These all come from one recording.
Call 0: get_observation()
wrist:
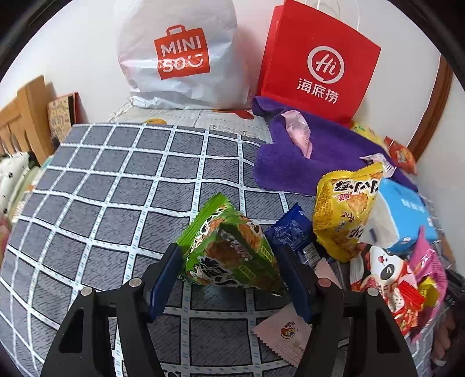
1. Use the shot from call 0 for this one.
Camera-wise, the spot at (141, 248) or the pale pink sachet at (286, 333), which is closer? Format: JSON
{"result": "pale pink sachet at (286, 333)"}
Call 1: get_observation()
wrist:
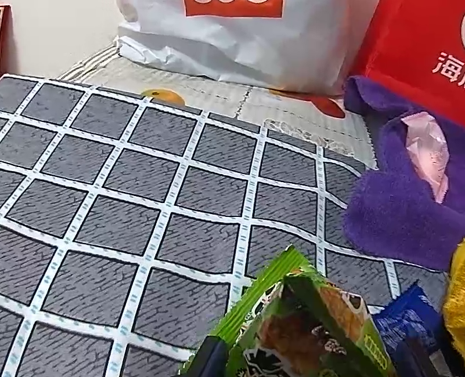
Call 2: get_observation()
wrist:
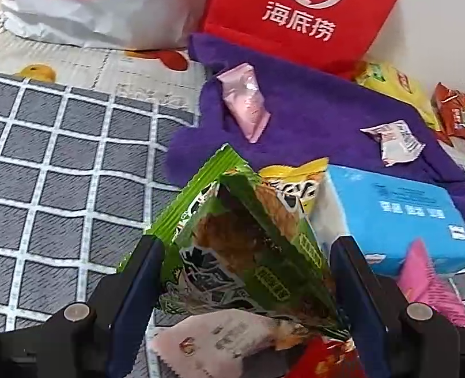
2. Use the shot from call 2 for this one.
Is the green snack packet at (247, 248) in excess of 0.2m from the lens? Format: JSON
{"result": false}
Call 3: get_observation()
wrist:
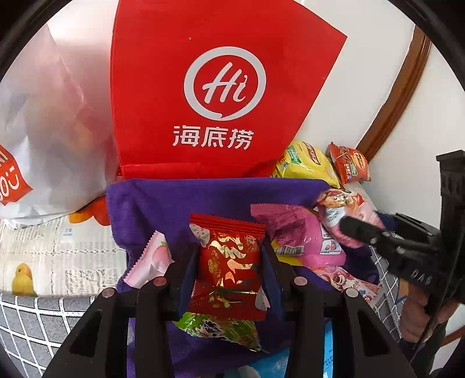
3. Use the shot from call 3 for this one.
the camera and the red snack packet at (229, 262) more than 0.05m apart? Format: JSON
{"result": true}
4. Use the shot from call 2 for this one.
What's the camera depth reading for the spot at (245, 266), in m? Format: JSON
{"result_m": 0.10}
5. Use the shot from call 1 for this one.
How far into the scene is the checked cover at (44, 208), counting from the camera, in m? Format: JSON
{"result_m": 0.17}
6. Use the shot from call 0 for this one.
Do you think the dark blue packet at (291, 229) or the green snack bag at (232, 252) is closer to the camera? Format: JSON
{"result": "green snack bag"}
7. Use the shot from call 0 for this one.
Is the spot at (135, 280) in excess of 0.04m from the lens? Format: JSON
{"result": true}
